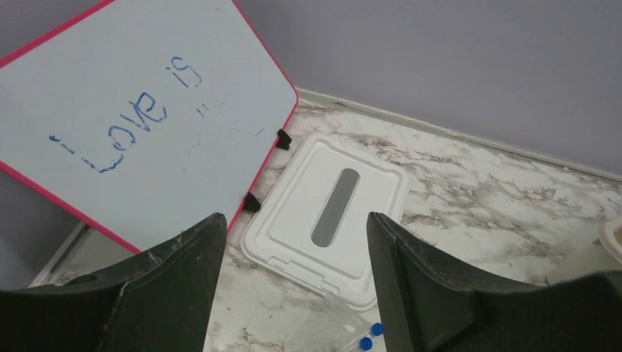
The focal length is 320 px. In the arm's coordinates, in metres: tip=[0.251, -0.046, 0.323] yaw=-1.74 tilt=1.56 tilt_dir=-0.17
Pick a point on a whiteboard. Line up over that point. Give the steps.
Whiteboard: at (149, 98)
Going straight down, the gripper lands: below the image
Error right in the image ≈ -0.171 m
Error up in the image ≈ 0.248 m
Image right, in the arm's axes = (cos(yaw), sin(yaw)) = (cos(-1.74), sin(-1.74)) = (-0.168, -0.986)
Image up, in the arm's axes = (-sin(yaw), cos(yaw)) = (0.986, -0.168)
Move = error right × image right + error up × image up = -0.171 × (-0.168, -0.986) + 0.248 × (0.986, -0.168) = (0.273, 0.127) m
New position = tip + move = (0.251, -0.046) + (0.273, 0.127) = (0.524, 0.081) m
Length of the move = √(0.273² + 0.127²) = 0.301 m
Lined up to begin with (within 0.02 m)? 0.301 ≥ 0.02, so no
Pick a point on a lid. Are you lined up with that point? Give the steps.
Lid: at (305, 235)
Going straight down, the gripper lands: below the image
Error right in the image ≈ 0.049 m
Error up in the image ≈ 0.160 m
Image right, in the arm's axes = (cos(yaw), sin(yaw)) = (cos(-1.74), sin(-1.74)) = (-0.168, -0.986)
Image up, in the arm's axes = (-sin(yaw), cos(yaw)) = (0.986, -0.168)
Move = error right × image right + error up × image up = 0.049 × (-0.168, -0.986) + 0.160 × (0.986, -0.168) = (0.150, -0.075) m
New position = tip + move = (0.251, -0.046) + (0.150, -0.075) = (0.401, -0.121) m
Length of the move = √(0.150² + (-0.075)²) = 0.168 m
Lined up (within 0.02 m)? 0.168 ≥ 0.02, so no
